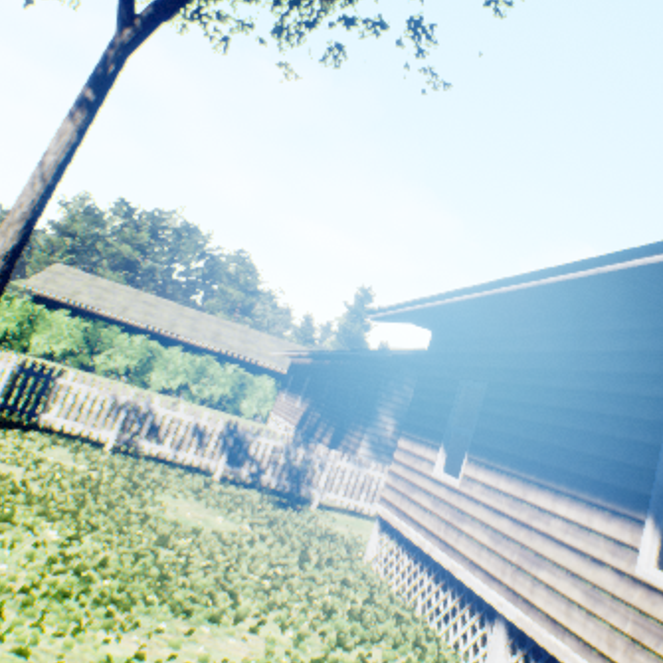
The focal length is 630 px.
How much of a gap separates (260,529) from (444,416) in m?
3.93

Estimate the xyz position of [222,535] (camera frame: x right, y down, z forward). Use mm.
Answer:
(-1584, 3154, 10813)

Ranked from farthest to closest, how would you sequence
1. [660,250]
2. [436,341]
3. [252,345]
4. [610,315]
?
[252,345]
[436,341]
[610,315]
[660,250]

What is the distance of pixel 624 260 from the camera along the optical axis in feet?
16.4

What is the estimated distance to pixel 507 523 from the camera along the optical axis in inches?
307

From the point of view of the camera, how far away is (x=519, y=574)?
7229 millimetres

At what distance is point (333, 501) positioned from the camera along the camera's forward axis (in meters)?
18.4

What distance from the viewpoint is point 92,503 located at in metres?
10.5

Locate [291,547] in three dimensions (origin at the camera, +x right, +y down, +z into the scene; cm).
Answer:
(-56, 369, 1171)

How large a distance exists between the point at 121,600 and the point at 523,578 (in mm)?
4193

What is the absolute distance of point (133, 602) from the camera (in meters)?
7.16

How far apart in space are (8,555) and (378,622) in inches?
172

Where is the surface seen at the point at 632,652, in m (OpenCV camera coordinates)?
(2.58, 2.71, 5.29)

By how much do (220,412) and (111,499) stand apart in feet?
91.6

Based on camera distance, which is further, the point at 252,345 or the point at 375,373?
the point at 252,345

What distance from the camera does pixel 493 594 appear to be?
742 cm

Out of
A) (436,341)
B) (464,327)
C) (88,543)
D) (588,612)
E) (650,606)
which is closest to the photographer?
(650,606)

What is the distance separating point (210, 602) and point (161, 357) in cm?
3396

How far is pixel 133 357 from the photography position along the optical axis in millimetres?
40368

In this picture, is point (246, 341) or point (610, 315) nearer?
point (610, 315)

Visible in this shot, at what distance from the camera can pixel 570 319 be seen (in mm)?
7806

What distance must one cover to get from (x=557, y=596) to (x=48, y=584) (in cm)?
508

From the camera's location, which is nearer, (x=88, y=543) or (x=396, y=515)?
(x=88, y=543)
